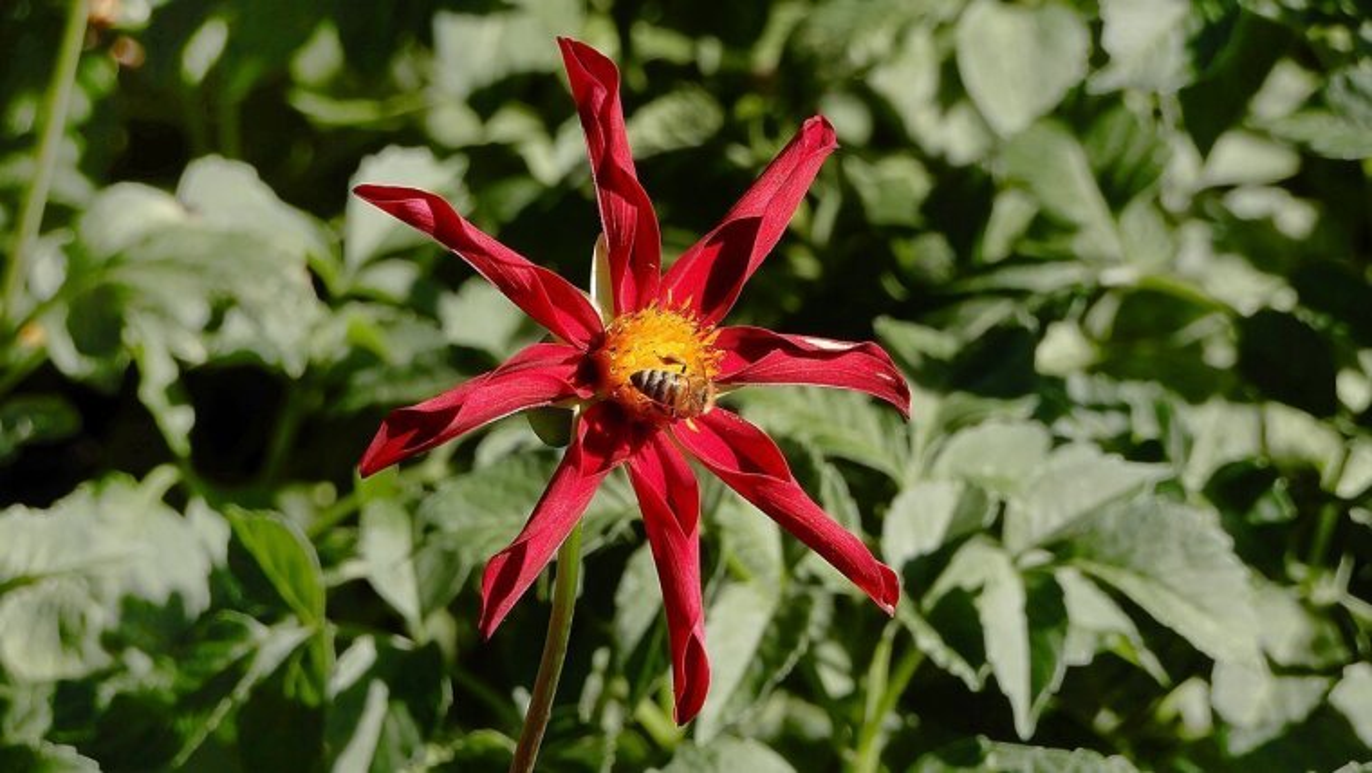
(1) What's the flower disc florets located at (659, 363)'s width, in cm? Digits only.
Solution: 1.9
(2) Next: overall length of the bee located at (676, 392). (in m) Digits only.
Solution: 0.014
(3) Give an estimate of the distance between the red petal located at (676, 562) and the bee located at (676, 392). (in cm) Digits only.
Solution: 3.0
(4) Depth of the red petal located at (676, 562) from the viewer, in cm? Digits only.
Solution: 35.1
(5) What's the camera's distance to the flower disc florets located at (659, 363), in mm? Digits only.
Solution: 374
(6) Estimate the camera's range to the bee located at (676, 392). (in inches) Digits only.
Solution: 14.4
